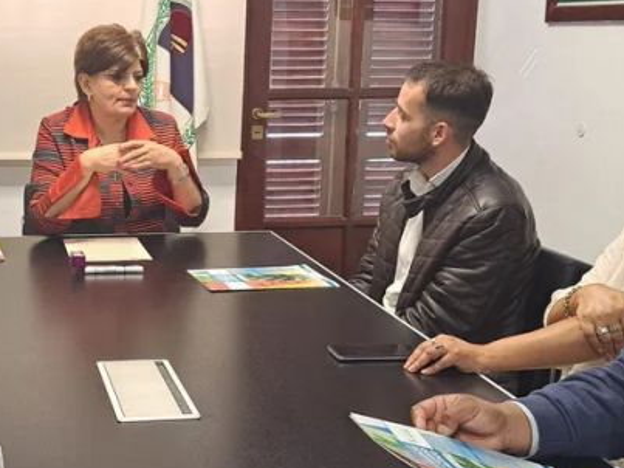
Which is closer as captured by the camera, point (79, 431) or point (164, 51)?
point (79, 431)

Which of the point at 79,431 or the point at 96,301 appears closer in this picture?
the point at 79,431

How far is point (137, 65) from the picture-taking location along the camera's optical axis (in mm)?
3076

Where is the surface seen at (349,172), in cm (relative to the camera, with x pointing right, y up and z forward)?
(15, 26, 457)

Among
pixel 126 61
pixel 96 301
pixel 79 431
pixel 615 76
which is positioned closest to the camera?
pixel 79 431

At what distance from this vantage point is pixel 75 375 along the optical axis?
1.65 meters

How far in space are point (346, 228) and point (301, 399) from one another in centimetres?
303

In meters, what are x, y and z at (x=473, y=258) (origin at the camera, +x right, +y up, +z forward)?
(0.36, -0.06, 2.50)

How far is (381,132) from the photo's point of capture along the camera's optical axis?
4607 mm

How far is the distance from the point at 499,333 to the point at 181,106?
1.89 metres

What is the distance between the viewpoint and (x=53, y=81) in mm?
3992

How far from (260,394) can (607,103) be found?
7.97 ft

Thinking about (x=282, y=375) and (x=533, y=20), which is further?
(x=533, y=20)

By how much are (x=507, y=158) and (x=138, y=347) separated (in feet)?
9.25

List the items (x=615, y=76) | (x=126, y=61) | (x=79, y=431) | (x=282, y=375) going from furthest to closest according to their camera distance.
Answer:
(x=615, y=76), (x=126, y=61), (x=282, y=375), (x=79, y=431)

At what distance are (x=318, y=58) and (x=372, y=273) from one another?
1761mm

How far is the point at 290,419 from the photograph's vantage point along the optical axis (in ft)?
4.98

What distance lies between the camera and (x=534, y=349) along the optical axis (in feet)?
6.36

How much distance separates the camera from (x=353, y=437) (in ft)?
4.78

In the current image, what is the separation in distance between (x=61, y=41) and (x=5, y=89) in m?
0.29

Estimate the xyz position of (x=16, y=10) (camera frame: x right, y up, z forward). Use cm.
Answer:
(-113, 86, 391)

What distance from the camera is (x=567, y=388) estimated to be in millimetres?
1570

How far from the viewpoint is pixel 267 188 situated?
446 centimetres
